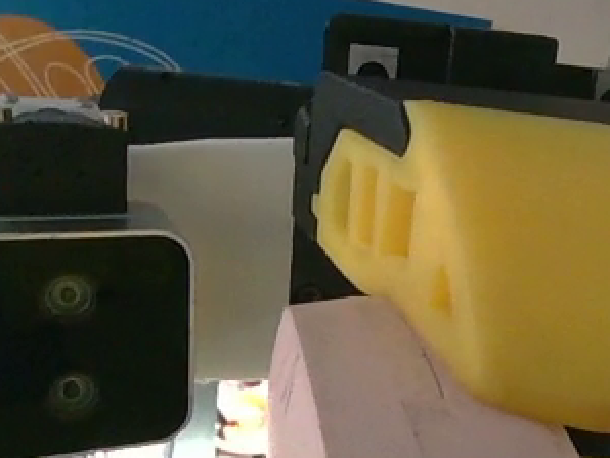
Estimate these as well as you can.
1. Which of the spot at pixel x=582, y=72 and the spot at pixel x=211, y=340 is the camera farther from?
The spot at pixel x=211, y=340.
2. How far away from the viewer does the spot at pixel x=215, y=58 sit? Round it.
30 inches.
3. How far into the scene is the spot at pixel x=95, y=172, counting from the camera? Round it.
6 inches.
4. Check if the spot at pixel x=62, y=252 is closer to camera than the spot at pixel x=252, y=303. Yes or no?
Yes.
5. What's the camera depth reading for the spot at pixel x=1, y=301? Round it.
5 inches.
6. Could you tell me how far apart the spot at pixel x=62, y=252 and the spot at pixel x=582, y=72 really are? Round it.
4 inches.
7. distance from the spot at pixel x=252, y=303 to the spot at pixel x=215, y=58? Round it.
24 inches.
